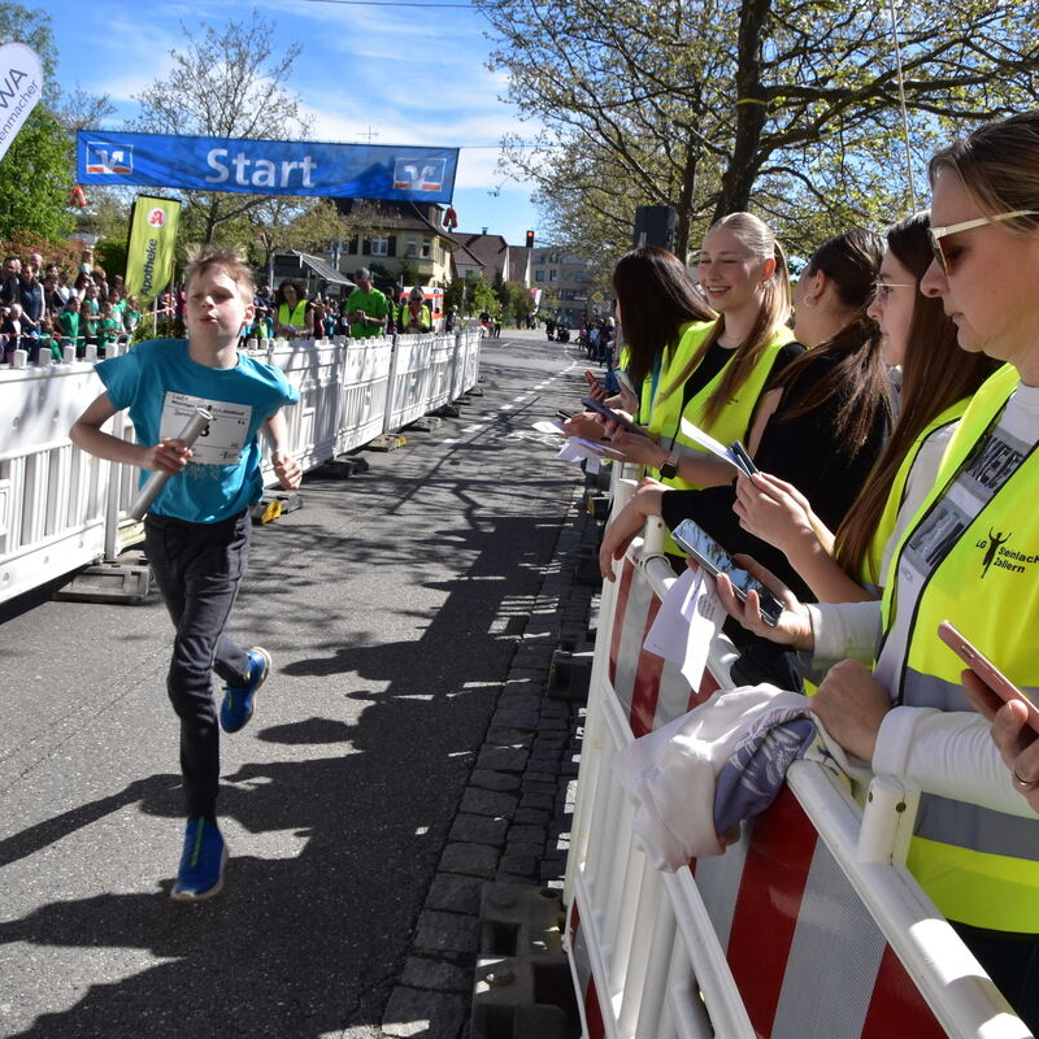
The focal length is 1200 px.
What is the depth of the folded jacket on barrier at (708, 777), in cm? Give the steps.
Edge pixels: (634, 830), (816, 724)
True span ≈ 33.4 cm
Span in pixels = √((816 − 634)² + (830 − 724)²) = 211 px
Distance from the camera = focal length × true span ÷ span in pixels = 1200 × 33.4 ÷ 211 = 190.0 cm
